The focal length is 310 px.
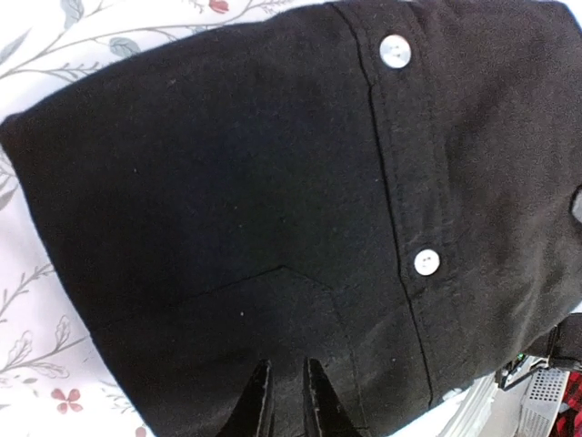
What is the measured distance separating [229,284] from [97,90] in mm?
87

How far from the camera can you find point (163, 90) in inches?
3.80

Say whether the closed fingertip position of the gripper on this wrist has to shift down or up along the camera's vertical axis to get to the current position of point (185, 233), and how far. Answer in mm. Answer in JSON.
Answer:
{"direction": "up", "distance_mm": 45}

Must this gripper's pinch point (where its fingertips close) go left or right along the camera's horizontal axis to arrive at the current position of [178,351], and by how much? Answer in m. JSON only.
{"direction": "left", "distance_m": 0.043}

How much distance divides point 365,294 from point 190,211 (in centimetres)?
8.6

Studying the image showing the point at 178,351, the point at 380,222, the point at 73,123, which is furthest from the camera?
the point at 380,222

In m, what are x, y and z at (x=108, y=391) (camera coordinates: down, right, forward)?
(0.073, -0.074, 0.099)

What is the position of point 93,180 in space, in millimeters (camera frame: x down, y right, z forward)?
(-12, -67, 92)

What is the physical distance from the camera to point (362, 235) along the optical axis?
13.2cm

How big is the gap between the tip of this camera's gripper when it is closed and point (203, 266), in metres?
0.048

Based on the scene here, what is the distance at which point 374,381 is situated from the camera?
0.152m

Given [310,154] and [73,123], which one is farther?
[310,154]

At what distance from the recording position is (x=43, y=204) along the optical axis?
3.41 inches

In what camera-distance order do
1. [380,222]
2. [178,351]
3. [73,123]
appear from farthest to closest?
[380,222], [178,351], [73,123]

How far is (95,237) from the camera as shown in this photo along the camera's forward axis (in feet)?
0.310

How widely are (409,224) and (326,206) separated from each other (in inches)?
1.64

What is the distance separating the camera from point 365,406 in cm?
15.3

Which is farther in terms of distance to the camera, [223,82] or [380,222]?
[380,222]

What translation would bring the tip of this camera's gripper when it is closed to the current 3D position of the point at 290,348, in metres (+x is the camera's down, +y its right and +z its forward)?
(0.006, 0.001, 0.033)

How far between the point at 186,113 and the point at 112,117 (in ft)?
0.088

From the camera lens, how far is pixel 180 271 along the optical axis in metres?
0.107

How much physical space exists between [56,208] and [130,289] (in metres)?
0.040

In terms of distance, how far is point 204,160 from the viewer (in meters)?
0.105

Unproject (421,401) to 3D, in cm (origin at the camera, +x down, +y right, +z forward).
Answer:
(12.2, 8.7, 16.5)

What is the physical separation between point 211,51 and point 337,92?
0.052 m

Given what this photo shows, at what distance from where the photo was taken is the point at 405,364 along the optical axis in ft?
0.511
